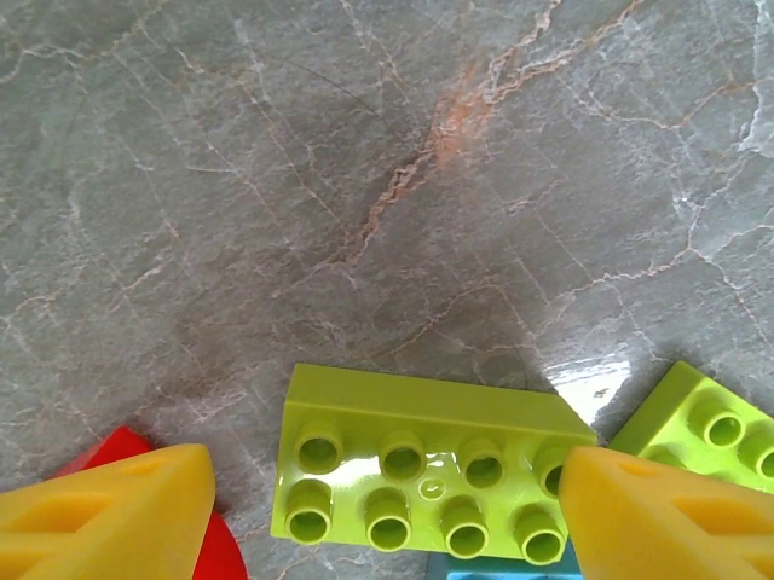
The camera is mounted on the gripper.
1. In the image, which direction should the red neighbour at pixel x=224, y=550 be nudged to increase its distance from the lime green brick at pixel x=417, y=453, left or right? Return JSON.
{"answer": "left"}
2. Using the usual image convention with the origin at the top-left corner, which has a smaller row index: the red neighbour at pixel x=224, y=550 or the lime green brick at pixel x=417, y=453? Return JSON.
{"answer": "the lime green brick"}
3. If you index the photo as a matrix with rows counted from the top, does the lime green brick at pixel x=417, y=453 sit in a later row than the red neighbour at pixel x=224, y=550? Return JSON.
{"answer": "no"}
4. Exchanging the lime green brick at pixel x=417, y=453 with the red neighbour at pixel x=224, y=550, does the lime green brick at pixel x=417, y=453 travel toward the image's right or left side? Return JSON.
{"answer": "left"}
